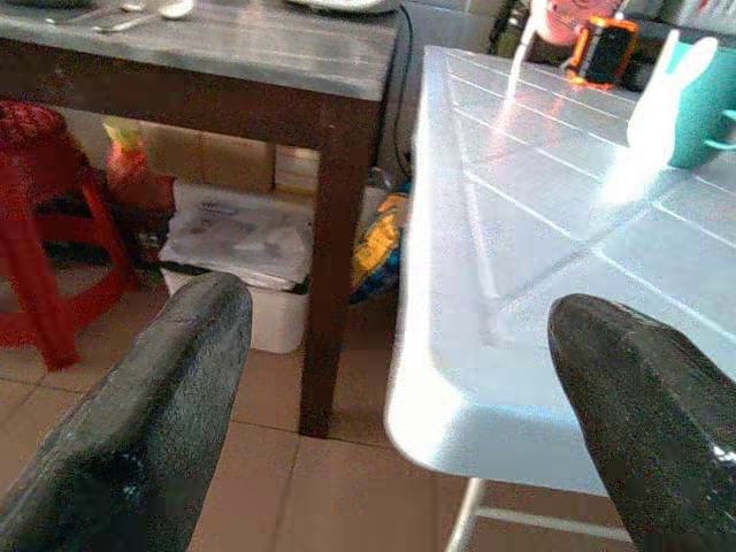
[request] The surface at (419, 261) or the surface at (86, 207), farther from camera?
[reply] surface at (86, 207)
[request] Depth reading at the surface at (426, 399) in inches? Leave out the unit.
[reply] 6.7
[request] What is the true 3D distance from the surface at (377, 268) to the surface at (86, 207) in inches? Leave out the unit.
[reply] 29.1
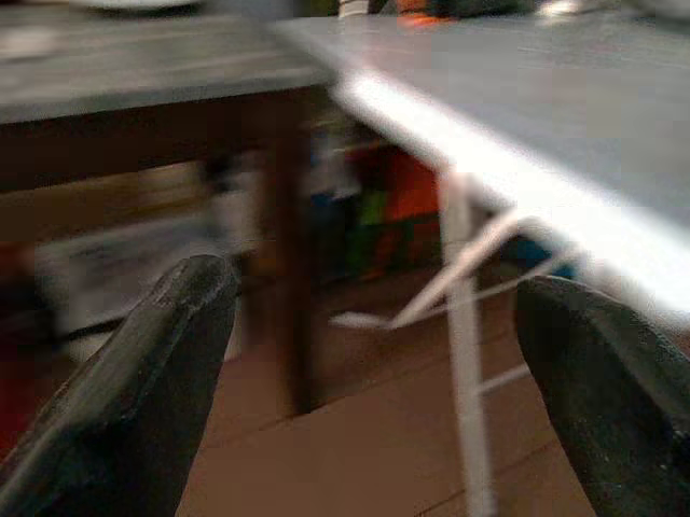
[request] The surface at (580, 148) or the surface at (326, 88), farther from camera?
[reply] surface at (326, 88)
[request] Depth reading at the surface at (570, 218) in inches? Leave out the unit.
[reply] 9.8
[request] What is the true 3D distance from the surface at (570, 218) to the surface at (326, 88) in inches? Leave out the unit.
[reply] 13.8
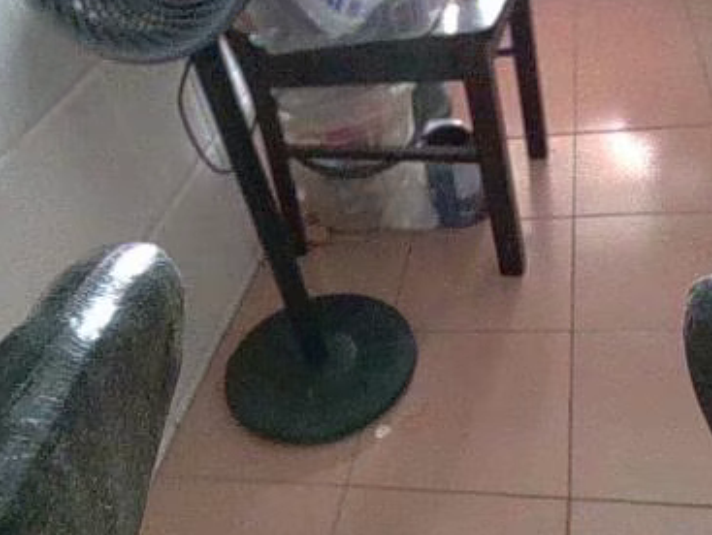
[request] The surface at (375, 76) or the surface at (37, 477), farther from camera?
[reply] surface at (375, 76)
[request] Depth reading at the surface at (0, 165) in inches? Leave out the unit.
[reply] 33.1
[request] What is the true 3D distance from the surface at (375, 76) to the surface at (66, 514) in inches? Leave out the unit.
[reply] 40.7
